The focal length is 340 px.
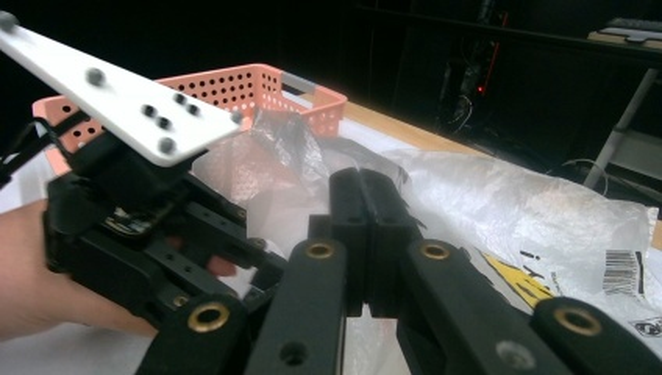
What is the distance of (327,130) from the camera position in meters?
0.412

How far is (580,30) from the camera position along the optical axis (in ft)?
4.733

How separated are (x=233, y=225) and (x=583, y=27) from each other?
181.1 cm

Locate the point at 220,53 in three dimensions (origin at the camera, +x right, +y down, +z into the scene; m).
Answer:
(-0.362, -0.439, 1.117)

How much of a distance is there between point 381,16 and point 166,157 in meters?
1.260

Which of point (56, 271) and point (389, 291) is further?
point (56, 271)

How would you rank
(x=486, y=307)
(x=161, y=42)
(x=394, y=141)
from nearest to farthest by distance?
1. (x=486, y=307)
2. (x=394, y=141)
3. (x=161, y=42)

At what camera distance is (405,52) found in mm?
1613

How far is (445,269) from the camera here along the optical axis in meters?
0.067

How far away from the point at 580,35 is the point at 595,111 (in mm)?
348

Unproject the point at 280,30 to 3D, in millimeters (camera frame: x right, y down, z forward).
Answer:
(-185, -574, 1242)

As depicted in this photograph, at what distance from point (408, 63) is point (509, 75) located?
0.551 meters

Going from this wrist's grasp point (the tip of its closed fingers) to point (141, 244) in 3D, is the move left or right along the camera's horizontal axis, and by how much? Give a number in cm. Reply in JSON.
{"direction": "left", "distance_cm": 9.4}

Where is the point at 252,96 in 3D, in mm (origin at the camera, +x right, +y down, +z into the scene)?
(-130, -151, 562)

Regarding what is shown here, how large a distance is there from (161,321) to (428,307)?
0.120m

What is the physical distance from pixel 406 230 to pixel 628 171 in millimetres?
1744

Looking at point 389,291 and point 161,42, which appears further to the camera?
point 161,42

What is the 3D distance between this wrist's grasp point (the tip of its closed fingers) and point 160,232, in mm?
104

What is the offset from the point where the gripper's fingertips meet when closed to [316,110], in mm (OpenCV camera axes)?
(-25, -93, 270)

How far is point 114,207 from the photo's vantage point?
0.154m

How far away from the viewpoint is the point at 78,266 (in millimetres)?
140

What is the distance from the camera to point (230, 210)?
20.0 centimetres

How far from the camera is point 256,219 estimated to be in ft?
0.600

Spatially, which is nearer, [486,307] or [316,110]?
[486,307]

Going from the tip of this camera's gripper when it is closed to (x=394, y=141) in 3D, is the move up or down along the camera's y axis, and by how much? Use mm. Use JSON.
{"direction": "up", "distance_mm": 75}

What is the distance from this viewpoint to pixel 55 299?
158 mm

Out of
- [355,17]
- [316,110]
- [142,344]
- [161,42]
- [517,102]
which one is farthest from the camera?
[517,102]
